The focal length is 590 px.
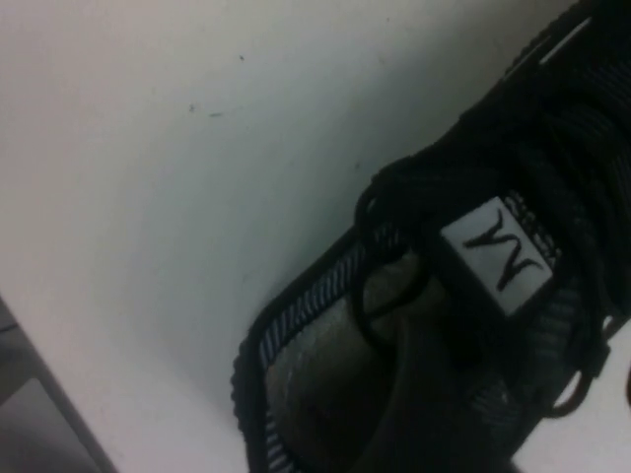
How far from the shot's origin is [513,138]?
0.587ft

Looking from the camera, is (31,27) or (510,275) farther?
(31,27)

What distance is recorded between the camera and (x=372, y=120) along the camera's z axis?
0.861ft

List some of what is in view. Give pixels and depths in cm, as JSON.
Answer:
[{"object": "white tongue label", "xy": [498, 250], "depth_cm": 15.8}]

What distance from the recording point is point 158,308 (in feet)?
0.899

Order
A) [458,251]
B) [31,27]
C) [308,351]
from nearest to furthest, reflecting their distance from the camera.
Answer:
[458,251]
[308,351]
[31,27]

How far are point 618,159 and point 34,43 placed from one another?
258 millimetres

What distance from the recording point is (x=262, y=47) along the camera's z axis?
271mm

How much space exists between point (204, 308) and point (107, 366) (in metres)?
0.053

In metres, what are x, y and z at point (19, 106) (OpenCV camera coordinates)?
(-0.138, -0.065, 0.286)

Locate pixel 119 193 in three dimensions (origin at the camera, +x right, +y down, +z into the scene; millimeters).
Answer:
(-87, -23, 278)

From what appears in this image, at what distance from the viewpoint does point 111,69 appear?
0.281 m

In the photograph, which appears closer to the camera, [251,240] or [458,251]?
[458,251]

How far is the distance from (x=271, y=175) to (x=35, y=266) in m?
0.120

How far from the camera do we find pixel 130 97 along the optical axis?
0.279 meters

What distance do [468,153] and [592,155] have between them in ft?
0.114

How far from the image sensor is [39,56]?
28.6 cm

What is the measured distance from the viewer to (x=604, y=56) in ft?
0.631
